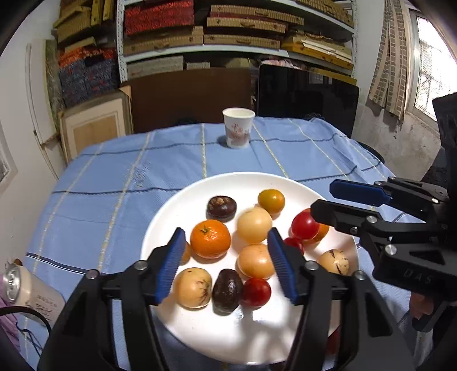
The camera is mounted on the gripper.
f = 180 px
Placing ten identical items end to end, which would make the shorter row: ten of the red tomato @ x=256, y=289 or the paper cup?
the red tomato
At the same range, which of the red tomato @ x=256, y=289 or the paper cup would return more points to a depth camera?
the paper cup
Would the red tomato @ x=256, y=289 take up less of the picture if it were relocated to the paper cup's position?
yes
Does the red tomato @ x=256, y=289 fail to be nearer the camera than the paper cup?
no
